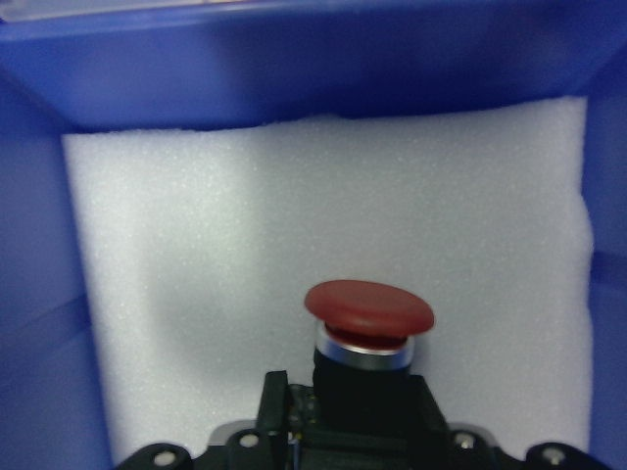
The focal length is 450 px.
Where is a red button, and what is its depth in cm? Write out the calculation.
Location: (358, 307)
Endpoints: (305, 298), (434, 320)
Size in pixels = sqrt((434 - 305)^2 + (320 - 298)^2) = 131 px
Physical size ≈ 3.8 cm
Depth = focal length * physical size / size in pixels = 450 * 3.8 / 131 = 13.1 cm
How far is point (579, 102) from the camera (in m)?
0.147
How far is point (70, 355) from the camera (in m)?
0.142
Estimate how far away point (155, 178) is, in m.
0.148
